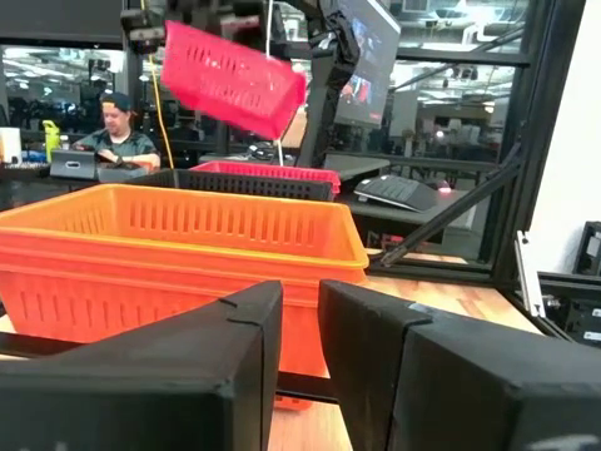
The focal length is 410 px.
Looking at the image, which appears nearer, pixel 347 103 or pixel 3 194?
pixel 347 103

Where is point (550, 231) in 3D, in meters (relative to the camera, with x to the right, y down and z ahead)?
(1.331, 0.031, 2.285)

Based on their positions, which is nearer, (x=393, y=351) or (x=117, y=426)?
(x=117, y=426)

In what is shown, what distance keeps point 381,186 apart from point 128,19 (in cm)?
102.7

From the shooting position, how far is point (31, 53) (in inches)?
99.49

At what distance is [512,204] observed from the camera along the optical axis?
0.774 meters

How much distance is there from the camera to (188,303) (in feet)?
0.507

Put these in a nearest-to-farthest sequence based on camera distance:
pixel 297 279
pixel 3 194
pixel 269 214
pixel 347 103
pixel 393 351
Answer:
pixel 393 351
pixel 297 279
pixel 269 214
pixel 347 103
pixel 3 194

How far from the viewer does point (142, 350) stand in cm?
4.9

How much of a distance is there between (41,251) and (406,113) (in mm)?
2769

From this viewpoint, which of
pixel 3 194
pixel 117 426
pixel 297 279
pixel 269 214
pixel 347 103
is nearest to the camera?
pixel 117 426

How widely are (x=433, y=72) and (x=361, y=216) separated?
1719 millimetres

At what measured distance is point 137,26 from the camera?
0.537 meters

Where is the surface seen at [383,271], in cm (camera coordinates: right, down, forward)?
(16.3, 9.1, 82.1)

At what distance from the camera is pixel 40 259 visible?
0.494 ft

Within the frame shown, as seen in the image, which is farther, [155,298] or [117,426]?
[155,298]

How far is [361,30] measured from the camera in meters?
1.111

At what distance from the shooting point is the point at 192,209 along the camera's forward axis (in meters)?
0.257

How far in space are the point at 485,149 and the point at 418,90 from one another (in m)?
0.598

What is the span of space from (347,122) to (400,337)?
1137mm

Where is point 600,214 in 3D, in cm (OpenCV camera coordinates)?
(158.0, -5.5, 228.0)

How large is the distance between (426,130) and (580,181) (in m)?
0.898

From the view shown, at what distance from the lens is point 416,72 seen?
2663 mm
